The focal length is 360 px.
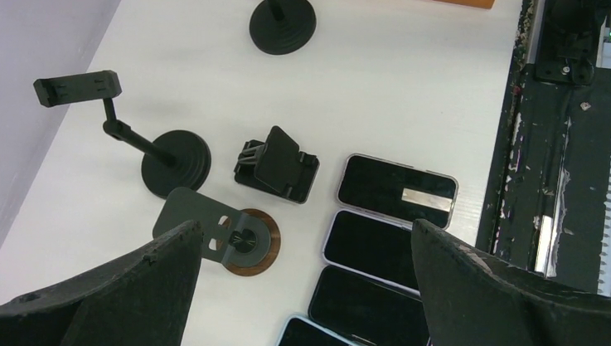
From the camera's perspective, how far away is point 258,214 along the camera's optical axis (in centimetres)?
50.7

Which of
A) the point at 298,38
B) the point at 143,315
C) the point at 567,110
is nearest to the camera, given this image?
the point at 143,315

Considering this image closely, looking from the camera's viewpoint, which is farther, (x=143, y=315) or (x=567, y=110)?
(x=567, y=110)

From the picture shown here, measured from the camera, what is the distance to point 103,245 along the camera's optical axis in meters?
0.547

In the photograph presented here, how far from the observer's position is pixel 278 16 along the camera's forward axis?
22.51 inches

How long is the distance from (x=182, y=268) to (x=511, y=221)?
438mm

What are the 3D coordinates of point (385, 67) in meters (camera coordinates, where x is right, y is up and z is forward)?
(0.120, 0.158, 0.540)

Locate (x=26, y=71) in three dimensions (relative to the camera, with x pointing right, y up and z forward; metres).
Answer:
(-0.449, 0.162, 0.580)

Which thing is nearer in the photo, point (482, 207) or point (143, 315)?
point (143, 315)

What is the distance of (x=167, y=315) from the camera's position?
10.9cm

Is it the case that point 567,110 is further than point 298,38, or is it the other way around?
point 298,38

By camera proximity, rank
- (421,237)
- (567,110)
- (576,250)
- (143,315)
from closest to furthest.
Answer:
(143,315) < (421,237) < (576,250) < (567,110)

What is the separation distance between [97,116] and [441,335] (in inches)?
26.42

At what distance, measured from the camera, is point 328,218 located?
0.489 metres

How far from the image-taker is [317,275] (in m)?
0.469

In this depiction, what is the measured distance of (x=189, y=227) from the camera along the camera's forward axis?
134mm

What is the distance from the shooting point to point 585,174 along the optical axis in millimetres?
437

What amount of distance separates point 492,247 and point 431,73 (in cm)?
25.7

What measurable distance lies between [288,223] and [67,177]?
39.4cm

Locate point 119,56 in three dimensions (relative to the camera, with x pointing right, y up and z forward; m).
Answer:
(-0.337, 0.211, 0.656)

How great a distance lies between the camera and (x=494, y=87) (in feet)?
1.631

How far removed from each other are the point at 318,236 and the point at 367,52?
0.949 feet
